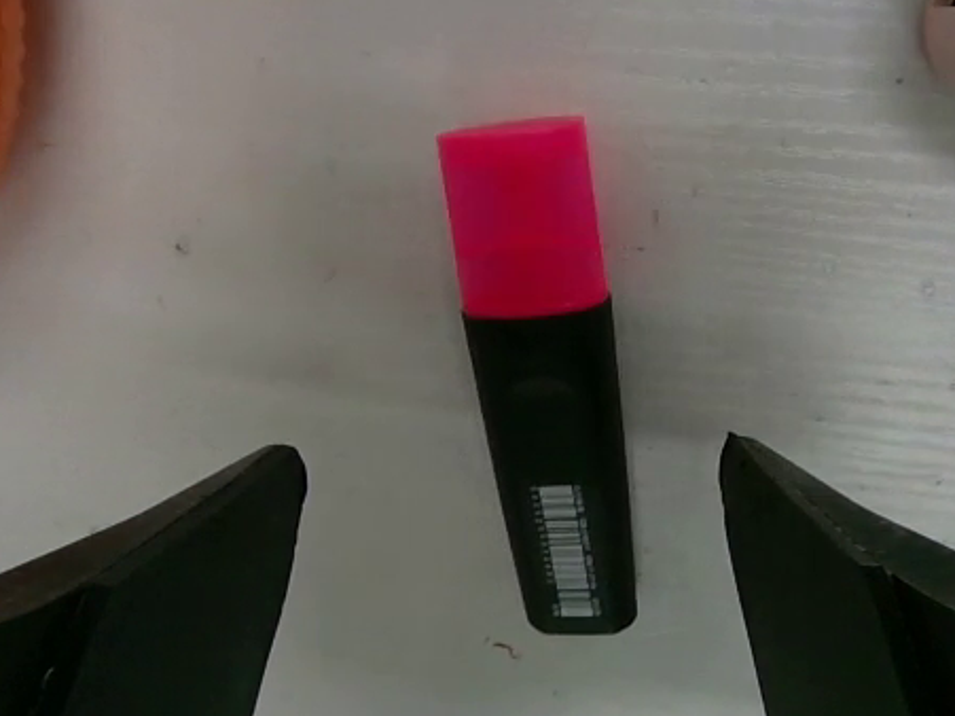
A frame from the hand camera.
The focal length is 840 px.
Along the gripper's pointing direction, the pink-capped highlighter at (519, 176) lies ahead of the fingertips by 1 inch.
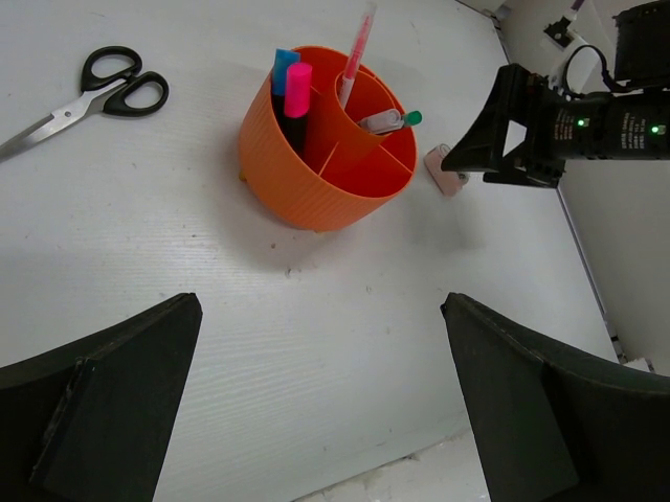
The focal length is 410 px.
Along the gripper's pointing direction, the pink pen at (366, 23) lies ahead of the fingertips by 9 inches.
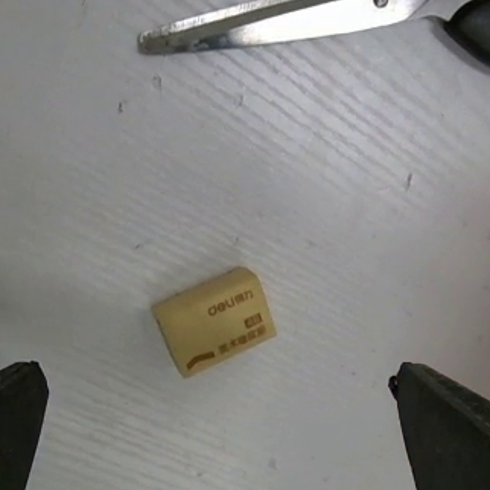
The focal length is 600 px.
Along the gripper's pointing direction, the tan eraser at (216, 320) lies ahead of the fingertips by 1 inch.
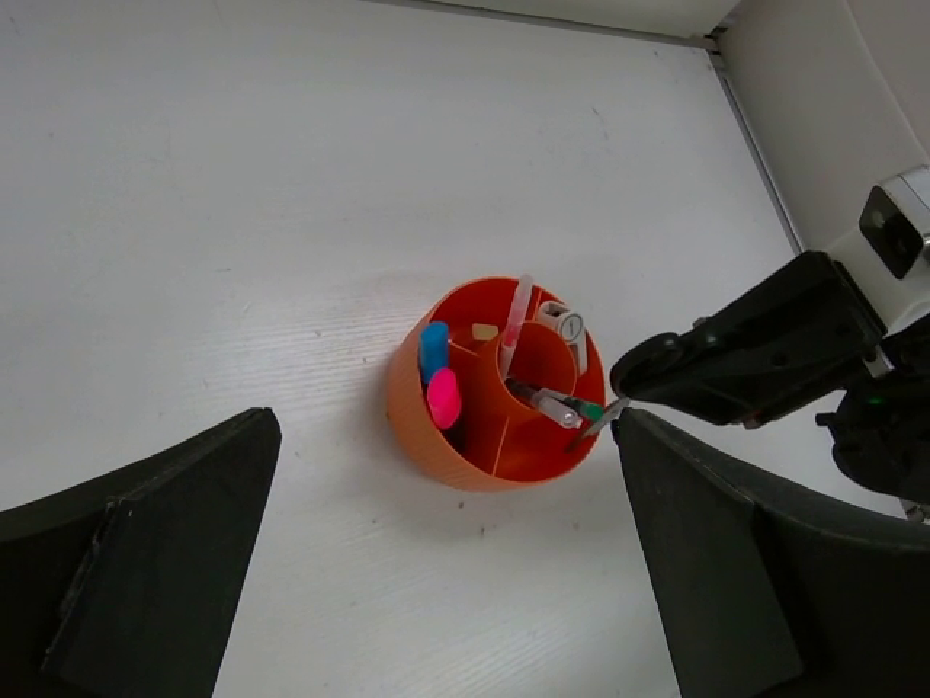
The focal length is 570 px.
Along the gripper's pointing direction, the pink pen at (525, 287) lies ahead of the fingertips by 6 inches.
